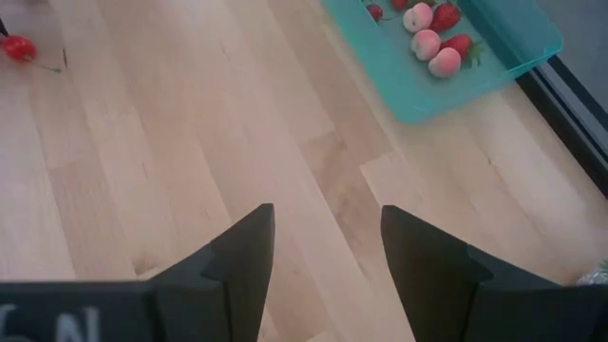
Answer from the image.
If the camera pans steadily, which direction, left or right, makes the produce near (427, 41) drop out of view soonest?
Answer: left
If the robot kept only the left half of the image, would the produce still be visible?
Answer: no
